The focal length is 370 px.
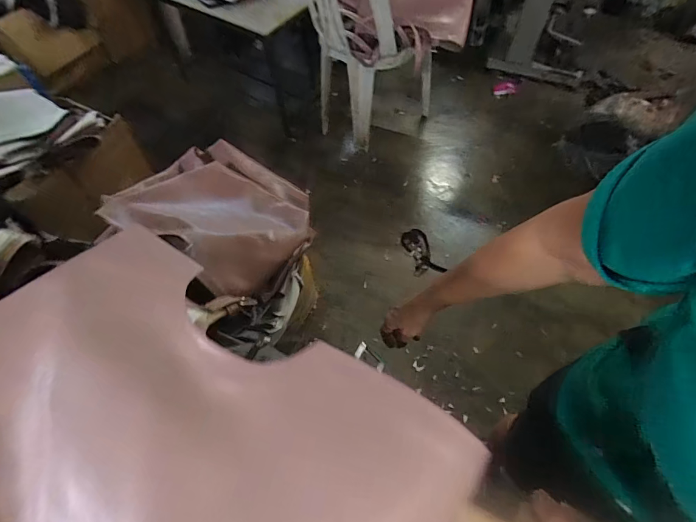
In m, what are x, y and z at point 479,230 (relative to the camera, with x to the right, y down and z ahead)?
(0.510, -0.119, 1.417)

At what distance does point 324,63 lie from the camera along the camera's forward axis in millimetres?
1458

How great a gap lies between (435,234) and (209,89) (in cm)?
136.0

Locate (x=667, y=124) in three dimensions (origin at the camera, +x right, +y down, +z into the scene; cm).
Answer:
(123.8, -53.0, 142.1)

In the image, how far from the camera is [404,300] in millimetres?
1277

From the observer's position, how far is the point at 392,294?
4.227 feet

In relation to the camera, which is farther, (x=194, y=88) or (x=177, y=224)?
(x=194, y=88)

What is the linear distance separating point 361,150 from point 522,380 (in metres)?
1.118

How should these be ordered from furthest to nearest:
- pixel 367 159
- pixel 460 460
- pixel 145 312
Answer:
pixel 367 159 → pixel 145 312 → pixel 460 460

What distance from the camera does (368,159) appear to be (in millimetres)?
1663

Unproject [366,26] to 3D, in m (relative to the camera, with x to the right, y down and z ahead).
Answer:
(0.061, -0.772, 1.206)

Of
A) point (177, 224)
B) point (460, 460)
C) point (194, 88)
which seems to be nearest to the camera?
point (460, 460)

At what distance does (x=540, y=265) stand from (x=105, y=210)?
0.796 metres

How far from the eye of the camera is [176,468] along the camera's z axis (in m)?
0.201

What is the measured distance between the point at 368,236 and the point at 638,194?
3.761ft

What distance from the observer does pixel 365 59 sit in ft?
4.351

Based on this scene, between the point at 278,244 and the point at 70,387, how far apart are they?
539 millimetres

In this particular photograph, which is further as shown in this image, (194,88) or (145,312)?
(194,88)

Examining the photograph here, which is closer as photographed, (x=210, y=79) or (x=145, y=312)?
(x=145, y=312)

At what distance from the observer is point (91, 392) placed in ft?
0.767

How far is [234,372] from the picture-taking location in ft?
0.764

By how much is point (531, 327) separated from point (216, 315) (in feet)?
3.658

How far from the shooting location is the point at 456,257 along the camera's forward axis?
1.310 meters
